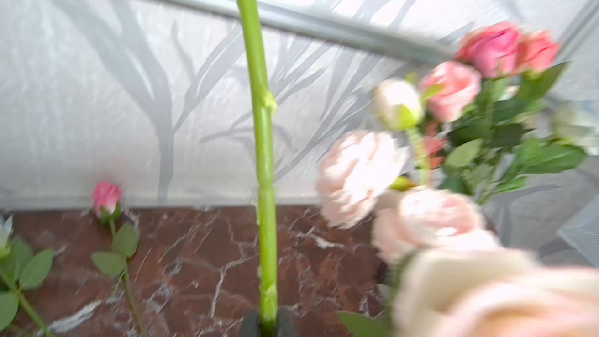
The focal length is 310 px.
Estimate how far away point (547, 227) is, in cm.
71.9
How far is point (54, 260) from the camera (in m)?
0.476
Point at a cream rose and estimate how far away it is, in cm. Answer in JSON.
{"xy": [425, 218], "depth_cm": 18.8}
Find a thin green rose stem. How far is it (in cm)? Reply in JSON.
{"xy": [261, 96], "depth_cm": 7.7}
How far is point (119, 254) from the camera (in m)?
0.507
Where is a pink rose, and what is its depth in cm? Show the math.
Location: (459, 79)
Endpoints: (430, 73), (467, 104)
Size in pixels = √((467 − 430)² + (104 − 73)²) = 48 px
Physical size ≈ 5.1 cm
Distance from the camera = focal length × physical size ÷ size in pixels = 310 × 5.1 ÷ 48 = 32.9 cm
